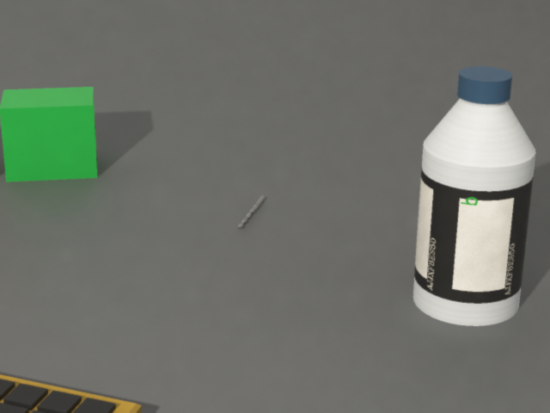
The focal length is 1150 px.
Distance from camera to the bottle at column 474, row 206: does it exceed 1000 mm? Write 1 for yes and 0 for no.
0
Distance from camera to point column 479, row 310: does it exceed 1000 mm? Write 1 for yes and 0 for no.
0
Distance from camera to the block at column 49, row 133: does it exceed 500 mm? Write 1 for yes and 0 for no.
1
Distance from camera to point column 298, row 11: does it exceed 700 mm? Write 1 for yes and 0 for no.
1
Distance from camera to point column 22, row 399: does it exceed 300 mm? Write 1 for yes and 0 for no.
1
